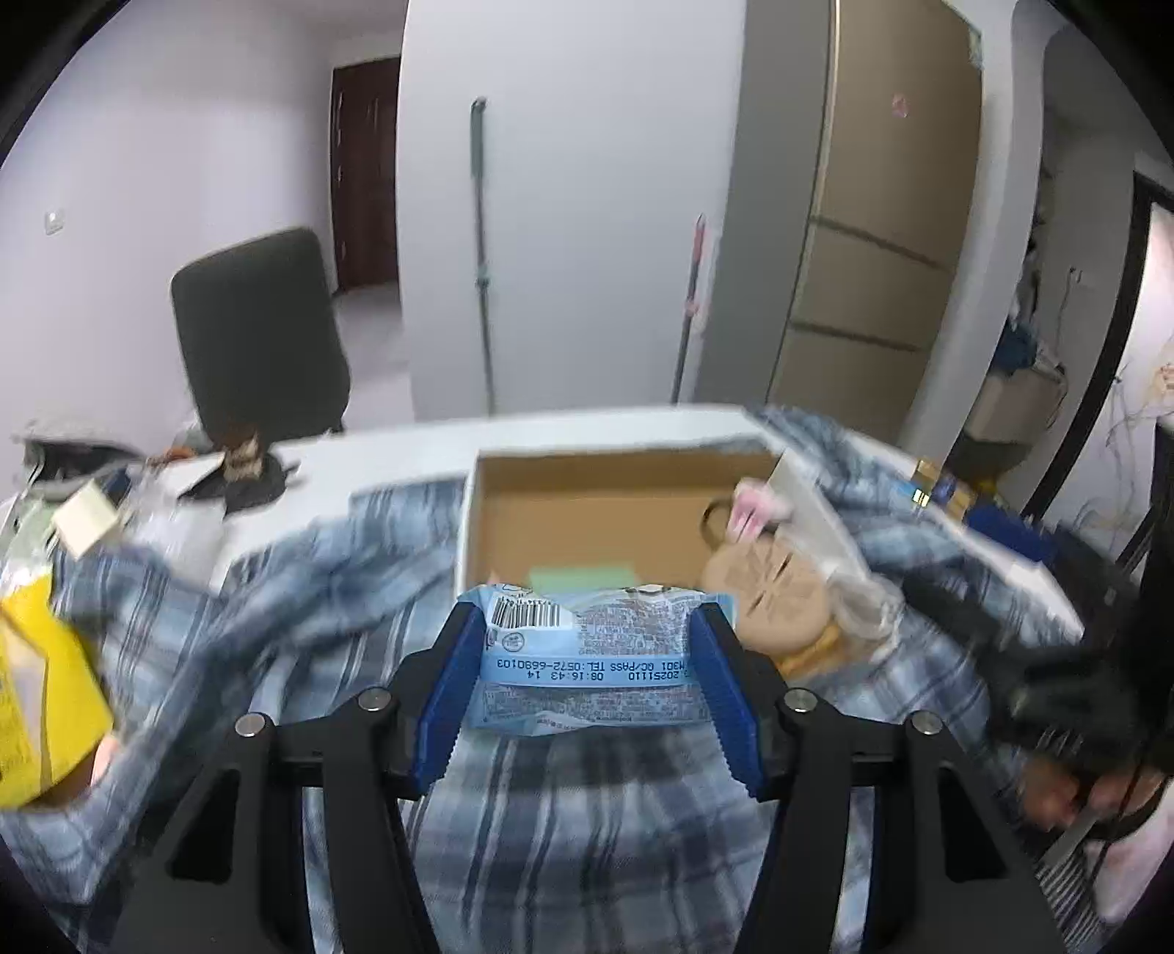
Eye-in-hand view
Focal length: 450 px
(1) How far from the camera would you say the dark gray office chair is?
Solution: 29.2 inches
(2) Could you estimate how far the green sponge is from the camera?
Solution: 10.2 inches
